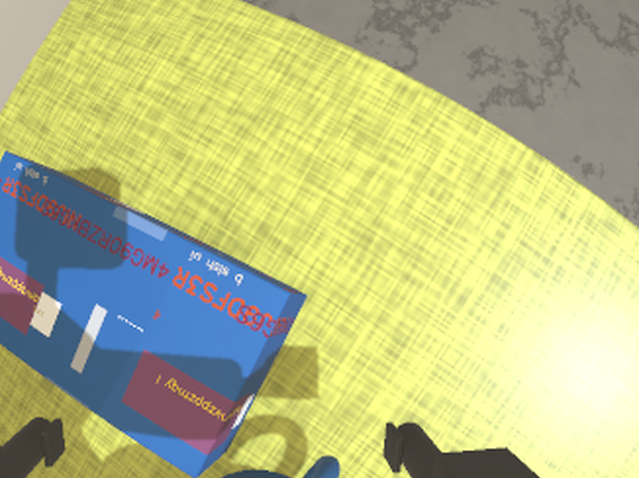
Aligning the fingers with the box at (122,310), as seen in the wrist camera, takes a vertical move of 32 mm up.
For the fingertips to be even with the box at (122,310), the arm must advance 70 mm.
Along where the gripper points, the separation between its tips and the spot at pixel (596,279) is 63 mm.
